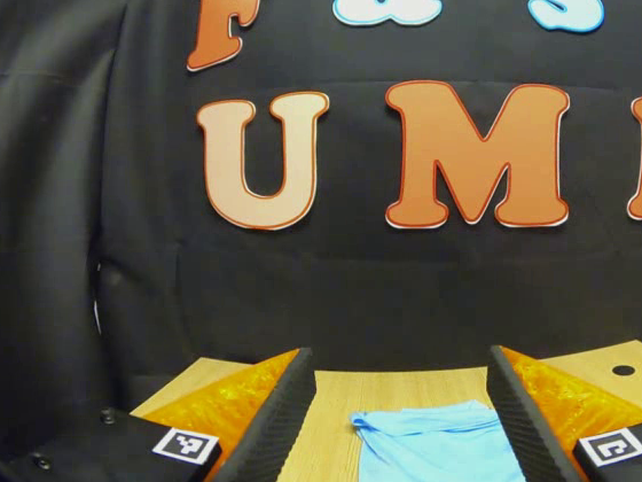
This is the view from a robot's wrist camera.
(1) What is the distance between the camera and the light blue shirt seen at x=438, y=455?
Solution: Looks like 472 millimeters.
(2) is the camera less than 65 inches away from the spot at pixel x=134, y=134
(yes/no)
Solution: Yes
